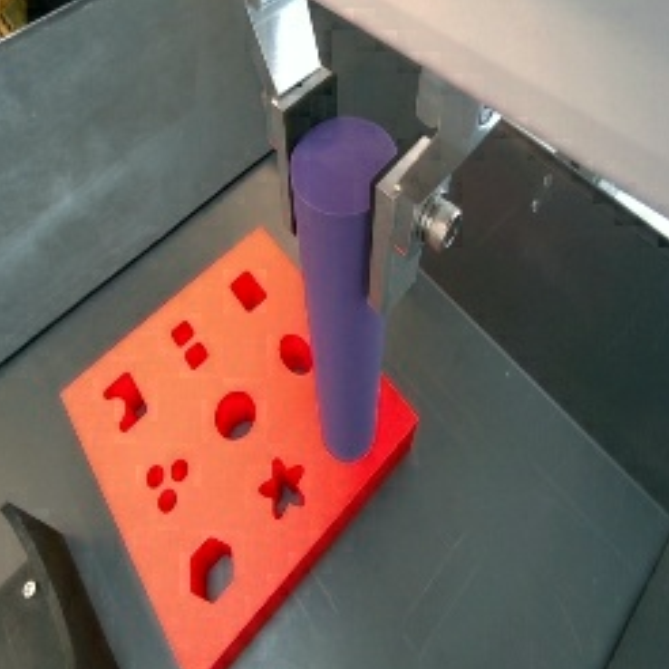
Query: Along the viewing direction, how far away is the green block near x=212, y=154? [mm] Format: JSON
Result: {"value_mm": null}
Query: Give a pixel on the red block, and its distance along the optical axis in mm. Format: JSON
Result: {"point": [229, 425], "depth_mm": 394}
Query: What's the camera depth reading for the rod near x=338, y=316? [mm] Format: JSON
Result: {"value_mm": 150}
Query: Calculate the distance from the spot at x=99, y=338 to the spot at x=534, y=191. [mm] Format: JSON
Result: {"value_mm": 449}
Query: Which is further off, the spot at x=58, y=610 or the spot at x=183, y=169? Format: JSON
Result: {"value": "spot at x=183, y=169"}
